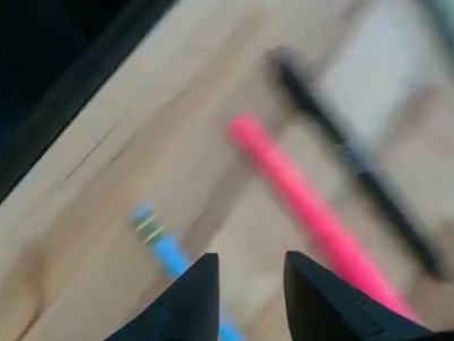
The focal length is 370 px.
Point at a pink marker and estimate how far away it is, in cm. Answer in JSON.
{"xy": [355, 267], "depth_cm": 16.1}
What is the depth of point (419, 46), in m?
0.199
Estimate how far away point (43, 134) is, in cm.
17.8
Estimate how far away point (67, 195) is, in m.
0.172
